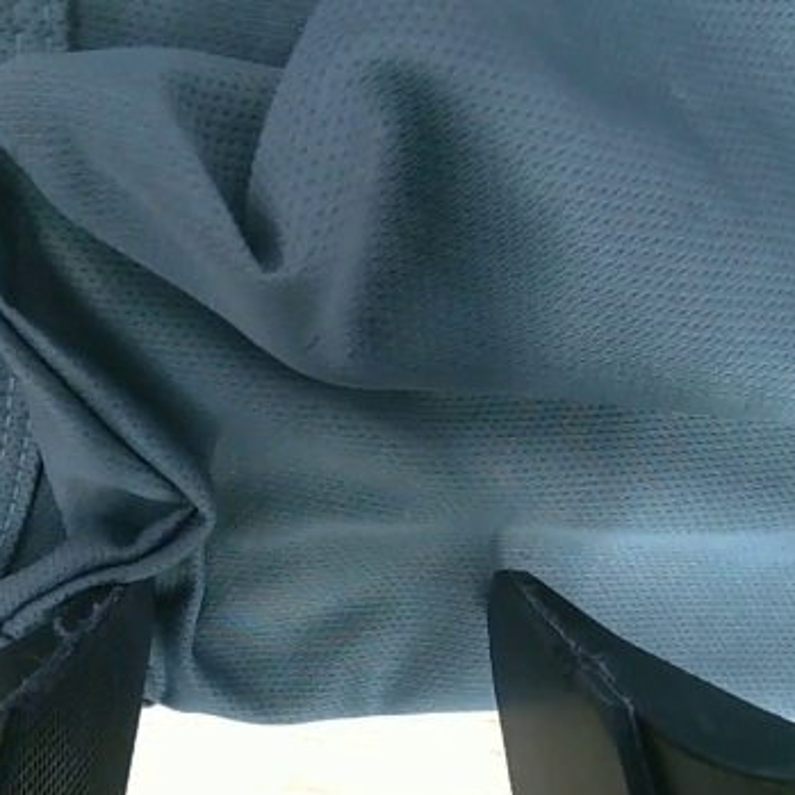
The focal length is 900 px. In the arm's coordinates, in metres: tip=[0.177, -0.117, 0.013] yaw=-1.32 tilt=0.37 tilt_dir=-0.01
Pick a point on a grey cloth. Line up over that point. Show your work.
Grey cloth: pixel (402, 263)
Going straight down, the gripper lands at: (325, 588)
Error right in the picture: about 0.007 m
Error up in the picture: about 0.060 m
Picture right, in the arm's axes = (cos(yaw), sin(yaw)) = (cos(-1.32), sin(-1.32)) = (0.248, -0.969)
Picture up, in the arm's axes = (-sin(yaw), cos(yaw)) = (0.969, 0.248)
Move = error right * picture right + error up * picture up = 0.007 * (0.248, -0.969) + 0.060 * (0.969, 0.248) = (0.060, 0.008) m
New position = tip + move = (0.177, -0.117) + (0.060, 0.008) = (0.237, -0.109) m
Distance to move = sqrt(0.060^2 + 0.008^2) = 0.061 m
Already lined up (within 0.02 m)? 0.061 >= 0.02, so no
